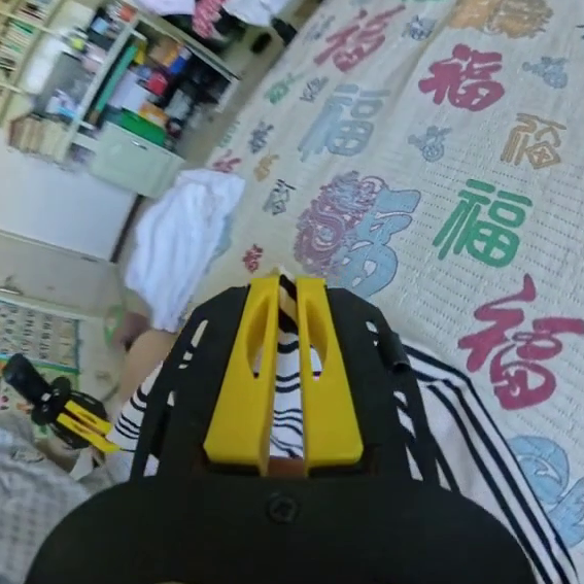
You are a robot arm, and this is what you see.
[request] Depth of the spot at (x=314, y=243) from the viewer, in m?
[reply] ~0.414 m
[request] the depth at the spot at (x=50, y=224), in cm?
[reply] ~196.8 cm
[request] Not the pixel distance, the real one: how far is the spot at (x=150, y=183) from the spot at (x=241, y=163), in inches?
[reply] ~70.4 in
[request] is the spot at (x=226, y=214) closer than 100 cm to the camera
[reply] yes
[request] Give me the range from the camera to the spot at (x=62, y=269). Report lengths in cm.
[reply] ~203.9 cm
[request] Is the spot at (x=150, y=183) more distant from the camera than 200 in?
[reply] no
